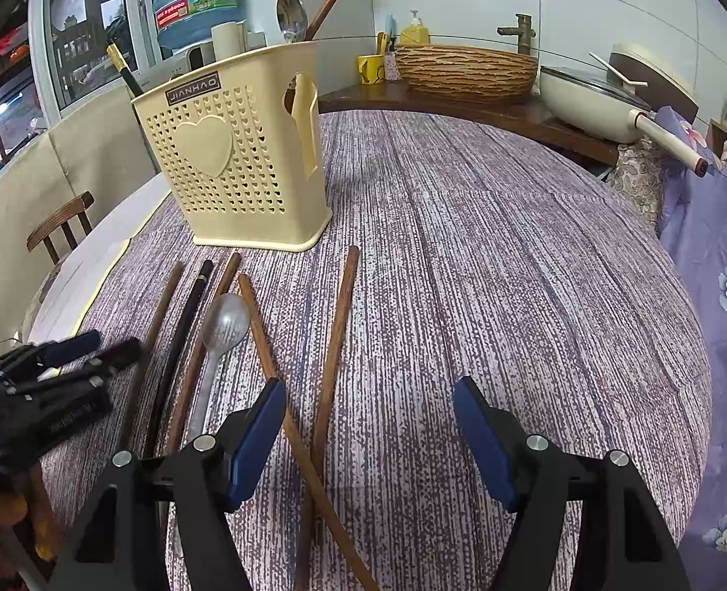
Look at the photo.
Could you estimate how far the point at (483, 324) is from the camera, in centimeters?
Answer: 17.5
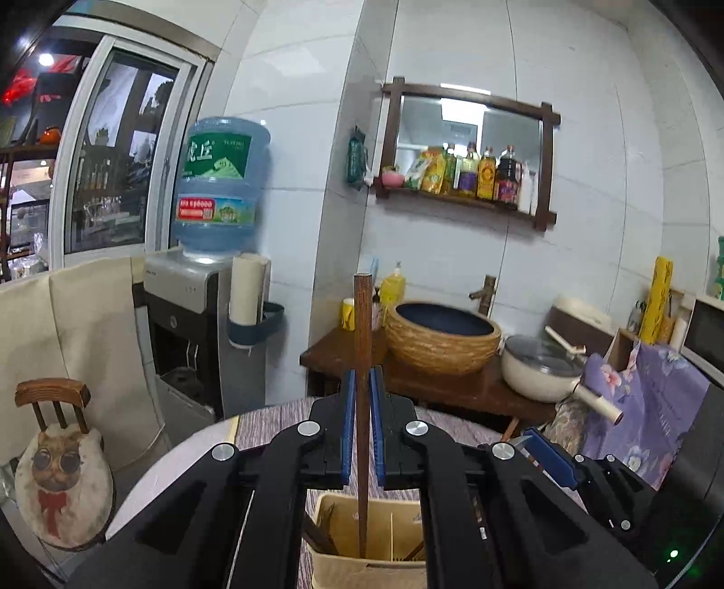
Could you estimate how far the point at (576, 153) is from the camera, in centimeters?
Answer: 78.4
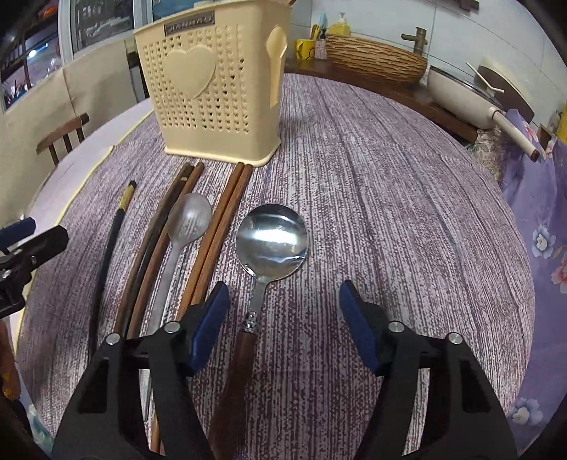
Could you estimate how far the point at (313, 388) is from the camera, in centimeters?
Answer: 9.1
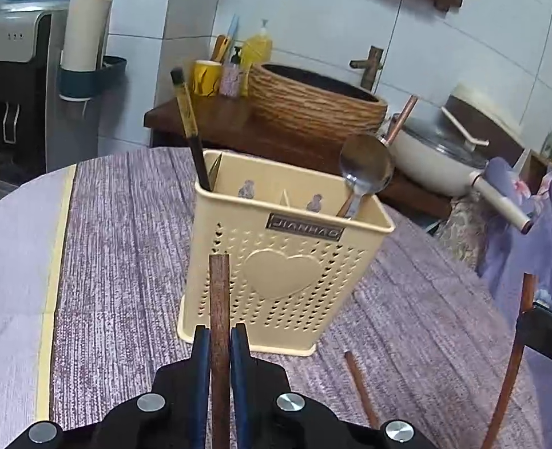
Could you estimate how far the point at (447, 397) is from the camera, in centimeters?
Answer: 31.5
